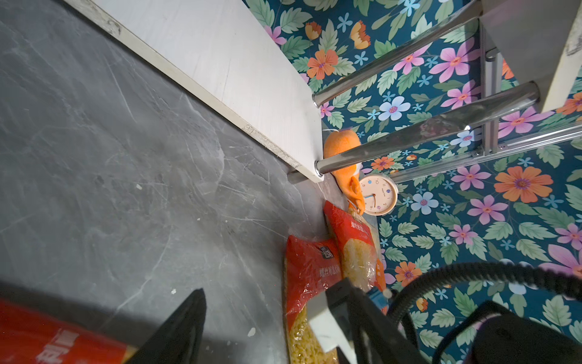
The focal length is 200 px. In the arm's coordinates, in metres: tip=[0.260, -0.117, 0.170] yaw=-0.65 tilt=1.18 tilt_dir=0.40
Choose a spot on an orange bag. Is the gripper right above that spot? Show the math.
Orange bag: pixel (312, 259)
Going straight down, the gripper lands at: (142, 299)
Gap right in the image ≈ 0.220 m
Gap up in the image ≈ 0.048 m
Image right, in the arm's axes = (cos(yaw), sin(yaw)) = (cos(-0.65), sin(-0.65)) = (0.796, -0.605)
Image up, in the arm's axes = (-sin(yaw), cos(yaw)) = (0.605, 0.796)
Move = gap right · image right + gap up · image up = 0.220 · (0.796, -0.605) + 0.048 · (0.605, 0.796) = (0.204, -0.095) m
New position = tip + move = (0.260, -0.117) + (0.204, -0.095) = (0.464, -0.212) m
Distance to move = √(0.204² + (-0.095)²) = 0.225 m
Lined up (within 0.02 m)? 0.225 ≥ 0.02, so no
